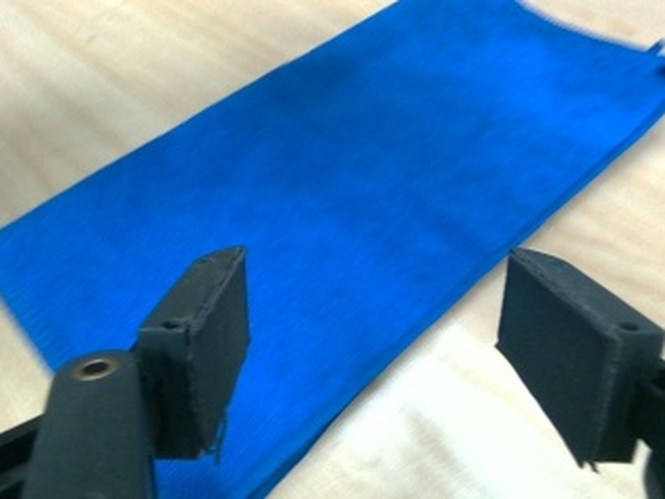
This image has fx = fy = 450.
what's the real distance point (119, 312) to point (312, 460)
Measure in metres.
Approx. 0.087 metres.
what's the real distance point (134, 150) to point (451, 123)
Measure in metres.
Approx. 0.152 metres.
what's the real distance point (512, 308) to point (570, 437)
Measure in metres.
Approx. 0.027 metres.
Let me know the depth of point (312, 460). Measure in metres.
Approx. 0.145 metres.
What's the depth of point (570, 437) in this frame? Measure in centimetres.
Approx. 7.6 centimetres.
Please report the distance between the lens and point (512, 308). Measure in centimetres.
Approx. 9.4 centimetres.
